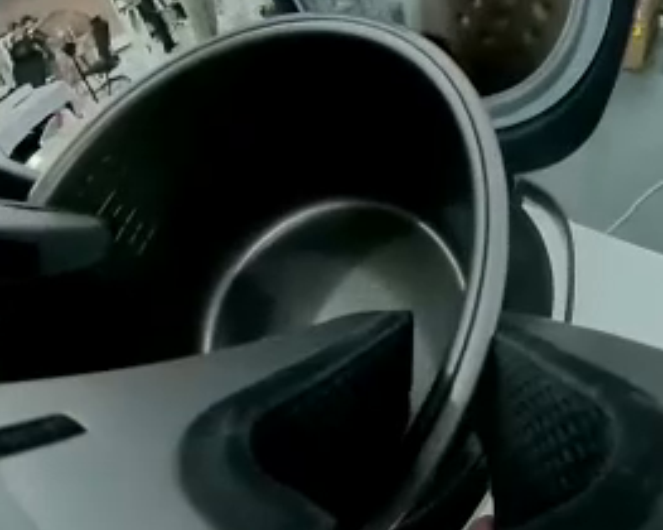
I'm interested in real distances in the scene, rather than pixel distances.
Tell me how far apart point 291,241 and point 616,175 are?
1566mm

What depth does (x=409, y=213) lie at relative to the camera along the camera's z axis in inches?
7.04

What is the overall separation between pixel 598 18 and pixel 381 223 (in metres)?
0.141

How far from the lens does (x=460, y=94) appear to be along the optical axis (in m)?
0.108

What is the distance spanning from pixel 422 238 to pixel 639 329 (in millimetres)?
297

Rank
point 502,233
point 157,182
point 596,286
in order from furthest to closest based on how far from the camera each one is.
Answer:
1. point 596,286
2. point 157,182
3. point 502,233

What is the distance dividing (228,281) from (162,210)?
0.053 m

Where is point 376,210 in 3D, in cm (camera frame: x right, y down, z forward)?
(2.2, -2.6, 19.2)

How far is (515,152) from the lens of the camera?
0.668 feet

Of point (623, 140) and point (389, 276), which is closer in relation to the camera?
point (389, 276)

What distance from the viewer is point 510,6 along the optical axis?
0.140m

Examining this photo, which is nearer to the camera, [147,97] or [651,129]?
[147,97]

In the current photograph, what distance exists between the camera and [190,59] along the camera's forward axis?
0.541 feet

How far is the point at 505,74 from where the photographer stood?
178 millimetres

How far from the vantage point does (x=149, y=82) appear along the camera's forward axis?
0.172 m

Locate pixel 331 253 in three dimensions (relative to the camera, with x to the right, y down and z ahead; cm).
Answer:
(0.0, -0.6, 20.5)

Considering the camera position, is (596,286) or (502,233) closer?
(502,233)

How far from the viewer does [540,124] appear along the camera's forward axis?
0.176 metres

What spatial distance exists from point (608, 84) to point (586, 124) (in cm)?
2.8

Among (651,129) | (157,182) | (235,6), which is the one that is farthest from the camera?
(235,6)

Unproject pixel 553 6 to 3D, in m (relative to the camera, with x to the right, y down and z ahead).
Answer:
(0.097, -0.113, 0.123)

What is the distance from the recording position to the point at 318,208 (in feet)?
0.687

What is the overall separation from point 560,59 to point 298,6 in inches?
7.85
